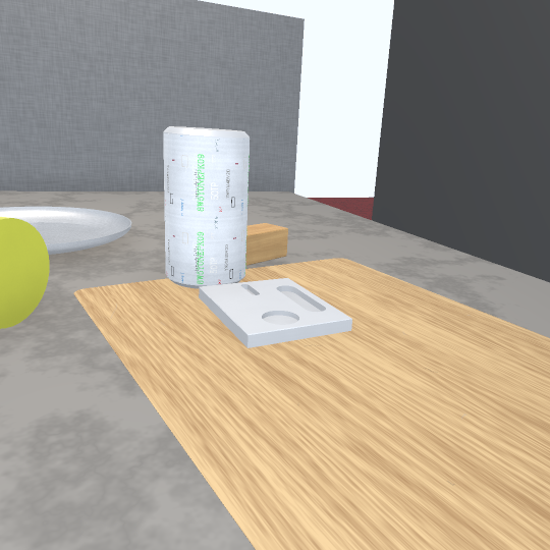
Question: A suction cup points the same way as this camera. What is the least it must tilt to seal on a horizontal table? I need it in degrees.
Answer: 73

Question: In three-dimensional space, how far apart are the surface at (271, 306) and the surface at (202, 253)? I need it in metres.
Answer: 0.079

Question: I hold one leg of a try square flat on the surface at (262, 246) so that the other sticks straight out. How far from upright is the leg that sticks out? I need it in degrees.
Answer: 90

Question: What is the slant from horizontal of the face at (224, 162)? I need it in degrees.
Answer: 90

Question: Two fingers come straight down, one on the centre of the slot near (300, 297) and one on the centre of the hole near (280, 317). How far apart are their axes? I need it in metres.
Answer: 0.042

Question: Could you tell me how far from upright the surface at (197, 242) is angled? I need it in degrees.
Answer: 0

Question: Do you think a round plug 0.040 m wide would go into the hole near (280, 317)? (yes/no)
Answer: No

